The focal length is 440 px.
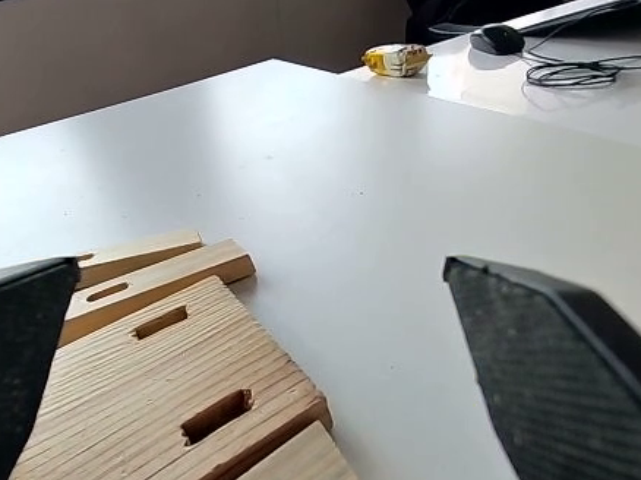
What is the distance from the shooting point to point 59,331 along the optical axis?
0.274 ft

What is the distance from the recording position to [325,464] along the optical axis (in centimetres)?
19.8

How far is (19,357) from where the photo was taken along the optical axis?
0.07 m

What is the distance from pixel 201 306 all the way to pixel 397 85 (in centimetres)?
53.7

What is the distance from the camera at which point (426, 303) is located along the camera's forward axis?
30.4cm

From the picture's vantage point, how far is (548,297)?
6.9cm

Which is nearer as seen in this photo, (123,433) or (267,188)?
(123,433)

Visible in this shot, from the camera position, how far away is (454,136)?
520mm

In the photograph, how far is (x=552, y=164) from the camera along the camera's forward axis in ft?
1.45

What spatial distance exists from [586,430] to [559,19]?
87.8cm

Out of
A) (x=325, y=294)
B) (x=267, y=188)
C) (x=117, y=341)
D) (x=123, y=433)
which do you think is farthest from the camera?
(x=267, y=188)

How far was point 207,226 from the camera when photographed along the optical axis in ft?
1.36

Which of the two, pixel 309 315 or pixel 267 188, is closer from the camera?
pixel 309 315

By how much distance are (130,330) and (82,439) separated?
0.08m

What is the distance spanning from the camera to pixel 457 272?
9.8cm

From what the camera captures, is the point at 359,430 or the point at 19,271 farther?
the point at 359,430

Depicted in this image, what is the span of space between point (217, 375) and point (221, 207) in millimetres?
238

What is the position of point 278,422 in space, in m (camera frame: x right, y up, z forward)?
(-0.020, -0.087, 0.211)

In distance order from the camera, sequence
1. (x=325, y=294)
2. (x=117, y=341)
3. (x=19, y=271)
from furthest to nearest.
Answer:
(x=325, y=294) → (x=117, y=341) → (x=19, y=271)

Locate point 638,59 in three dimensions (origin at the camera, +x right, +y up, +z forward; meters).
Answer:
(0.434, 0.248, 0.665)

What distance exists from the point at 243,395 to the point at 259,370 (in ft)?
0.05

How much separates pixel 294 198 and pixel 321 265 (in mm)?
116

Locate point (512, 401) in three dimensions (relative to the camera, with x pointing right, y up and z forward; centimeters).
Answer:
(3.2, -2.7, 7.9)
